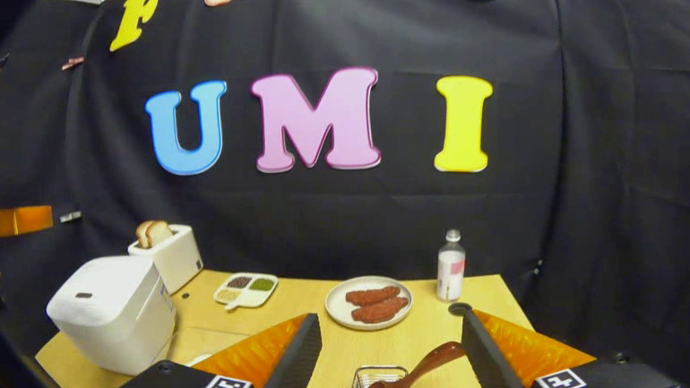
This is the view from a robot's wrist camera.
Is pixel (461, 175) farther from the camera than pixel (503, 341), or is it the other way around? Pixel (461, 175).
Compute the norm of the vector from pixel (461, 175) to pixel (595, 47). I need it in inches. 25.4 in.
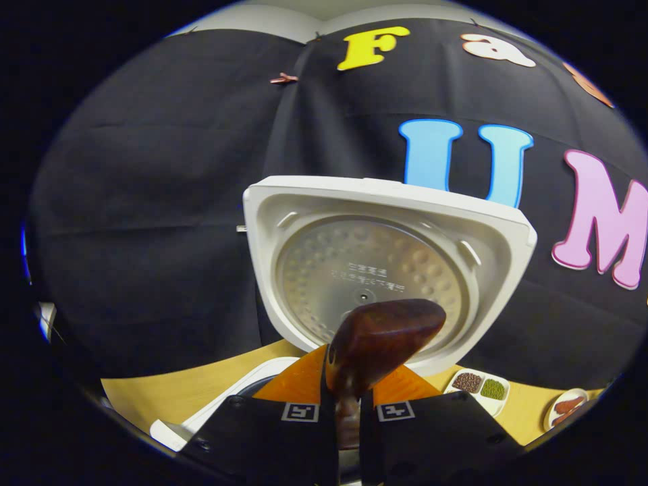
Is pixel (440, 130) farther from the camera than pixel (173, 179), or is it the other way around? Pixel (173, 179).
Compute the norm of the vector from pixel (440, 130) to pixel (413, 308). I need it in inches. 20.6 in.
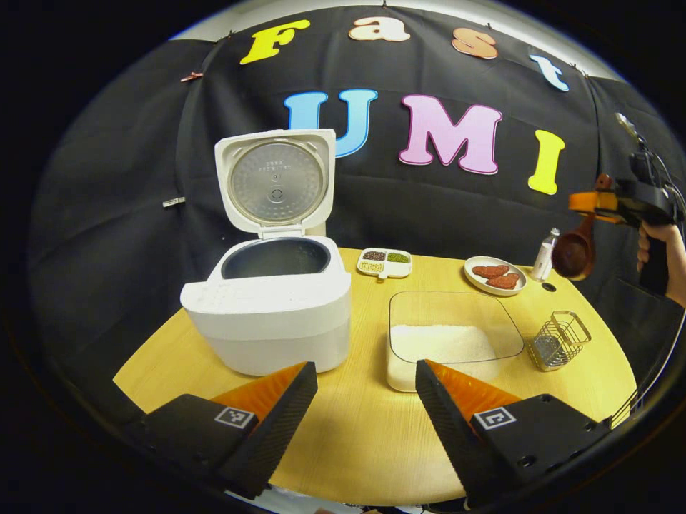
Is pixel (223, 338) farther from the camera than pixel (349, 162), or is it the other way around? Pixel (349, 162).
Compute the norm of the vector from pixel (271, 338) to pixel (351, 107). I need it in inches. 30.9 in.
